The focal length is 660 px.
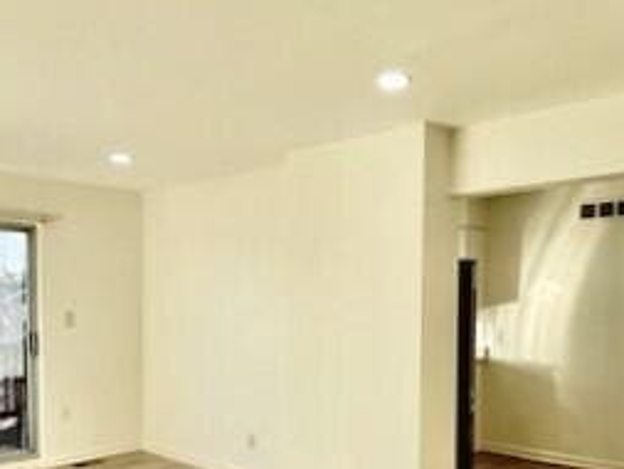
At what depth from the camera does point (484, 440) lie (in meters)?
5.99

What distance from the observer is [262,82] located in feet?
10.2

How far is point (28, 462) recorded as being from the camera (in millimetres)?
5276

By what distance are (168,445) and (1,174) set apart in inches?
104

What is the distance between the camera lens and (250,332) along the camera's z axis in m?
5.18

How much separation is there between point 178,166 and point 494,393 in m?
3.47

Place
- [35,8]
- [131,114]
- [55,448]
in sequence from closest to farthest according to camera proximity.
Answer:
[35,8]
[131,114]
[55,448]

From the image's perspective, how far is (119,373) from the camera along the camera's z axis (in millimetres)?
5913

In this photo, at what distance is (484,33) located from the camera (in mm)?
2530

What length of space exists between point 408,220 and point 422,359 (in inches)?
30.8

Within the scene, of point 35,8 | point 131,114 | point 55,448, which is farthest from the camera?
point 55,448

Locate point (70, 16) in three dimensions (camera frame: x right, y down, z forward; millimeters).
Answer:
(-840, -737, 2449)

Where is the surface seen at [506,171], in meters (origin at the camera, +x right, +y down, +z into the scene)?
(1.06, -0.31, 3.64)

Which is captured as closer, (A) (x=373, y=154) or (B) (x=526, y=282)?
(A) (x=373, y=154)

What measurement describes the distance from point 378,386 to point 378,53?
1924mm

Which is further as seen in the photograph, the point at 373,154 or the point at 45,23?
the point at 373,154

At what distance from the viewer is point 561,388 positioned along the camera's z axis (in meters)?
5.56

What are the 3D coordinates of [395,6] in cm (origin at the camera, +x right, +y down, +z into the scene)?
(28, -74, 232)

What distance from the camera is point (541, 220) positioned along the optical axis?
589 centimetres

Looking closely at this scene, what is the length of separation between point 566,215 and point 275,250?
8.46 ft

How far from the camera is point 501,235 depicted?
613 centimetres

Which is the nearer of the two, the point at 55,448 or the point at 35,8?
the point at 35,8

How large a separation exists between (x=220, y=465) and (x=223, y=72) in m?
3.43
